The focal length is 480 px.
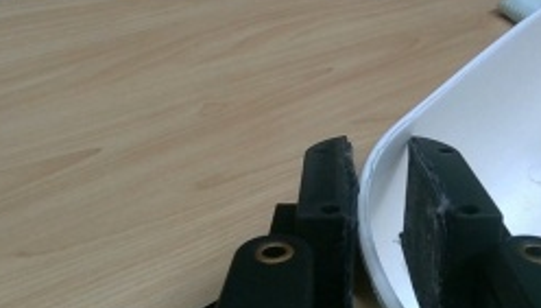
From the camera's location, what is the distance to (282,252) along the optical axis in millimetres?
72

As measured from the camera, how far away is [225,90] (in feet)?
1.11

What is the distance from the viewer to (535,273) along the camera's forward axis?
0.06m

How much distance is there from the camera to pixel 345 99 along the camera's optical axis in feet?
1.12

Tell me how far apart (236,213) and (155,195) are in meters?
0.04

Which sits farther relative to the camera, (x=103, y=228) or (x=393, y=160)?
(x=103, y=228)

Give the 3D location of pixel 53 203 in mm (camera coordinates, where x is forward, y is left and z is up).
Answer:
(262, 111, -26)

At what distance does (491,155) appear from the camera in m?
0.21

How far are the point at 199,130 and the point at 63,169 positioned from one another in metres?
0.08

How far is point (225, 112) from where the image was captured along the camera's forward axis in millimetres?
322

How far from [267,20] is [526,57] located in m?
0.26

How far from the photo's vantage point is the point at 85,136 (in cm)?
29.9

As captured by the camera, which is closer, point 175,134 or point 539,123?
point 539,123

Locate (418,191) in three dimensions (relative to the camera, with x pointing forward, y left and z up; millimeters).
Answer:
(90, -29, -7)

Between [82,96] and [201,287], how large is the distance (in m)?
0.16

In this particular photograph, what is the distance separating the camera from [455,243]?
0.07 m

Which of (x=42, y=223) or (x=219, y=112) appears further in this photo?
(x=219, y=112)
